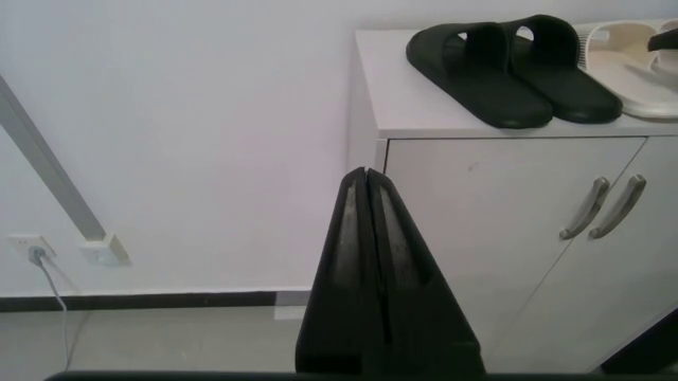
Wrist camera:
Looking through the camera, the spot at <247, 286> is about 797 mm away.
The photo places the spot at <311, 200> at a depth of 629 mm.
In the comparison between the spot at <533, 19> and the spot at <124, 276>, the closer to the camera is the spot at <533, 19>.
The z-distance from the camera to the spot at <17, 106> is 486 mm.
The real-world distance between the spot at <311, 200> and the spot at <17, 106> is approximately 455 mm.
